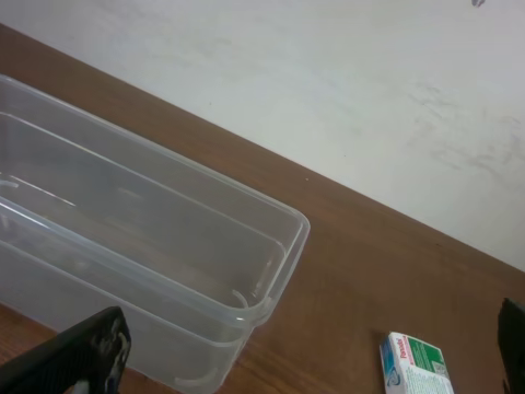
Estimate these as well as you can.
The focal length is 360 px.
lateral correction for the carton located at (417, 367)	Right.
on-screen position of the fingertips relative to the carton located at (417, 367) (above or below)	Above.
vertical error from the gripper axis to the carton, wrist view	Down: 7.1 in.
